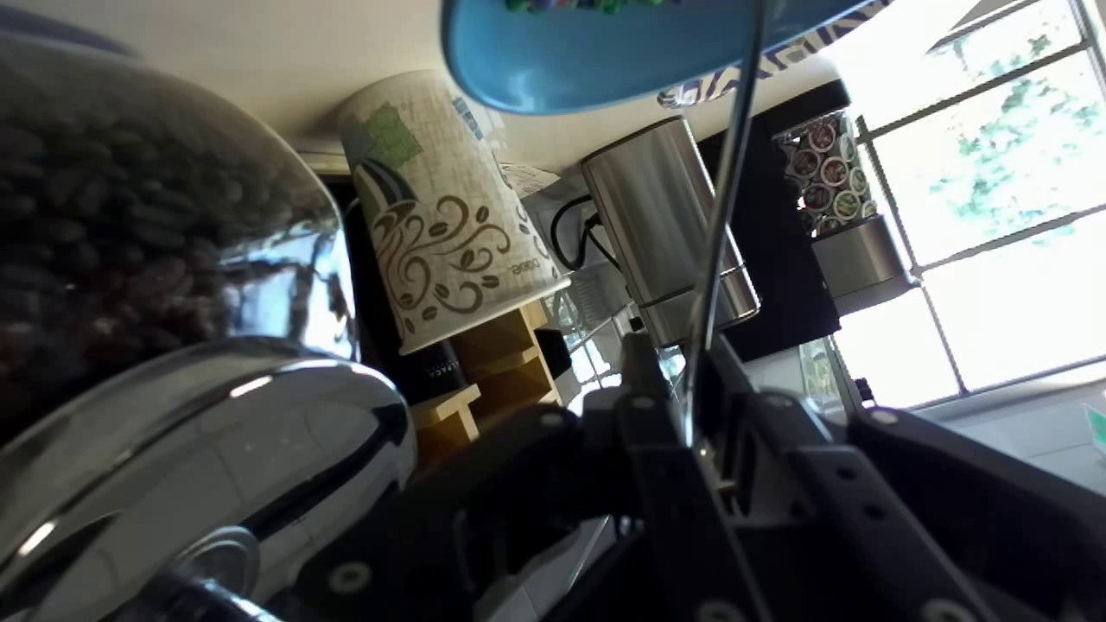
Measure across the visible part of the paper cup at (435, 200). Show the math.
Physical size: about 11.4 cm
Edge pixels: (385, 78), (486, 321)
Size in the image = sqrt((486 - 385)^2 + (321 - 78)^2) = 263 px
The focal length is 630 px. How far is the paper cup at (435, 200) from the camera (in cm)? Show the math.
Depth = focal length * physical size / size in the image = 630 * 11.4 / 263 = 27.3 cm
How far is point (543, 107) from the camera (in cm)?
17.0
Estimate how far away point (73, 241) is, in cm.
11.3
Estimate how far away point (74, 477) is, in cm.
9.4
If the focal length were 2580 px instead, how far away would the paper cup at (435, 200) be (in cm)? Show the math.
Depth = focal length * physical size / size in the image = 2580 * 11.4 / 263 = 111.8 cm
